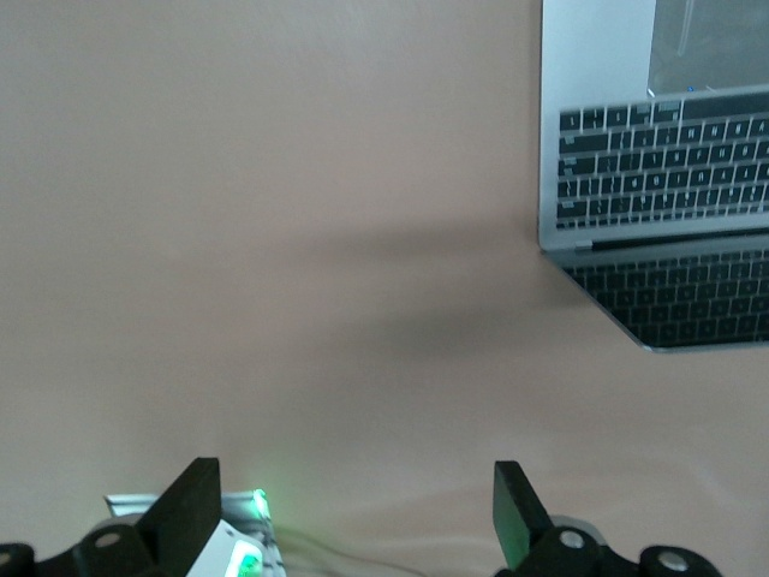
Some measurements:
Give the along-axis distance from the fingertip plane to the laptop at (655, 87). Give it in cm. 23 centimetres along the approach axis.
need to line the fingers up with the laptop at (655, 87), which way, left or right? Right, that's it.
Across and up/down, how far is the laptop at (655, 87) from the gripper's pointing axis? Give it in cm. You'd move 22 centimetres to the right and 21 centimetres up.
